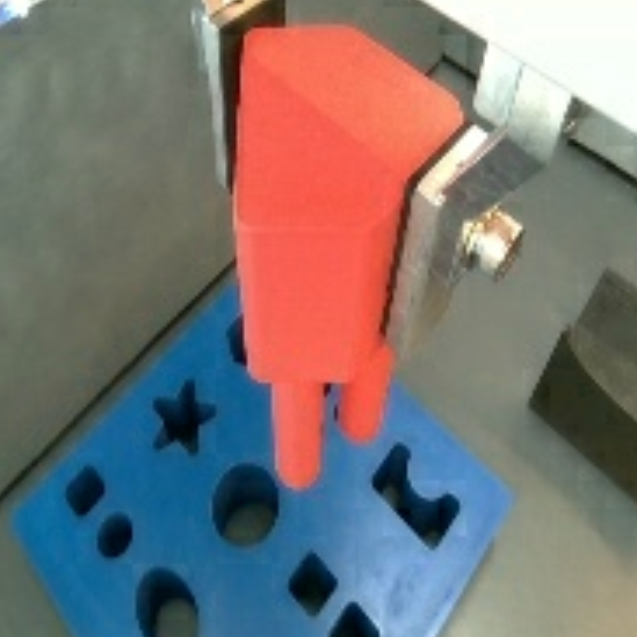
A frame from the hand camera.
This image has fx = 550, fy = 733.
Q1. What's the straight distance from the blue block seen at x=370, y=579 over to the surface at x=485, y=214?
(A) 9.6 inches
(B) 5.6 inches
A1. A

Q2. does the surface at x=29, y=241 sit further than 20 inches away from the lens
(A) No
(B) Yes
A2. A

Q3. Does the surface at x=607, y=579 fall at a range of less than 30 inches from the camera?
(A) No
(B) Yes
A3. B

